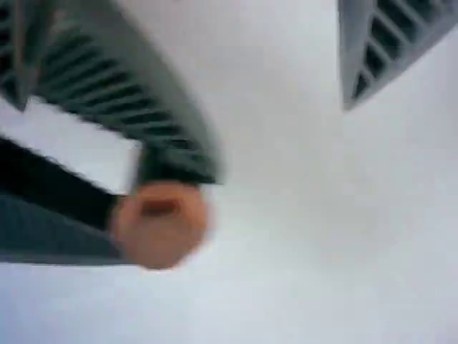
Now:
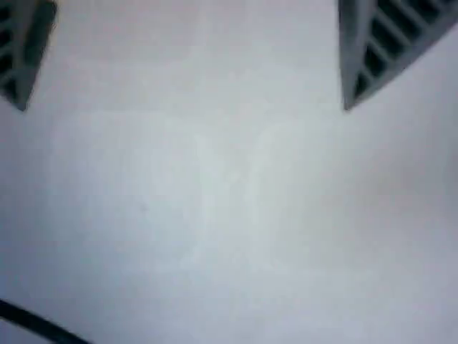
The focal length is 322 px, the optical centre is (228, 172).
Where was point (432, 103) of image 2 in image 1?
[281, 117]
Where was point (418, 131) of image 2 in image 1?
[276, 144]
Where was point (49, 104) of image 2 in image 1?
out of view
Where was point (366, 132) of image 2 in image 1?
[233, 155]
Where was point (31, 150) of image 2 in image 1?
out of view
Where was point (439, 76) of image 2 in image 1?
[281, 93]
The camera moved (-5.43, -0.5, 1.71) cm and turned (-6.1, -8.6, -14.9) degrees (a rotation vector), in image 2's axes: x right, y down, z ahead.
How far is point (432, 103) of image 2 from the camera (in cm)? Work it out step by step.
Same point in image 1: (281, 117)
Lens distortion: small
With the camera's turn undone = (281, 117) rotated by (6.1, 8.6, 14.9) degrees = (352, 101)
Parallax in x = 352 - 432 = -80 px
Pixels from centre = 352 - 228 = 124 px
Depth = (focal length × move right - pixels from centre × move ahead) / parallax = (322 × (-5.43) - 124 × 1.71) / (-80) = (-1748.46 - 212.04) / (-80) = -1960.5 / (-80) = 24.5 cm
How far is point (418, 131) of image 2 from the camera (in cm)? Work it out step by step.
Same point in image 1: (276, 144)
Lens distortion: small
With the camera's turn undone = (276, 144) rotated by (6.1, 8.6, 14.9) degrees = (338, 128)
Parallax in x = 338 - 418 = -80 px
Pixels from centre = 338 - 228 = 110 px
Depth = (focal length × move right - pixels from centre × move ahead) / parallax = (322 × (-5.43) - 110 × 1.71) / (-80) = (-1748.46 - 188.1) / (-80) = -1936.56 / (-80) = 24.2 cm
